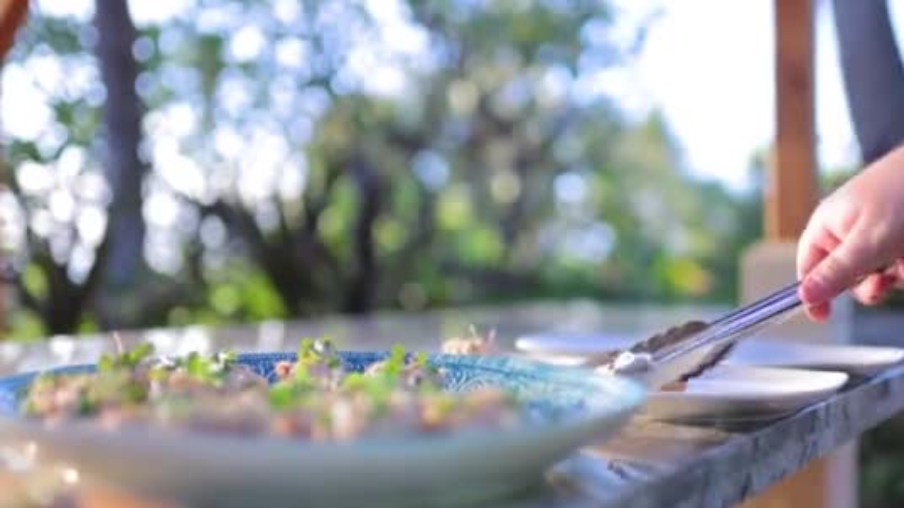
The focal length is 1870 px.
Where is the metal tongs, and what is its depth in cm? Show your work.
Location: (695, 343)
Endpoints: (599, 370), (800, 301)
Apparent span = √((800 - 599)² + (370 - 301)²) = 213 px
Real span ≈ 16.0 cm
Distance = focal length · real span / apparent span = 1870 · 16.0 / 213 = 140.5 cm
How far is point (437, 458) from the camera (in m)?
1.018
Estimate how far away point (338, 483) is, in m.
1.016
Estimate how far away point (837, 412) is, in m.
1.418
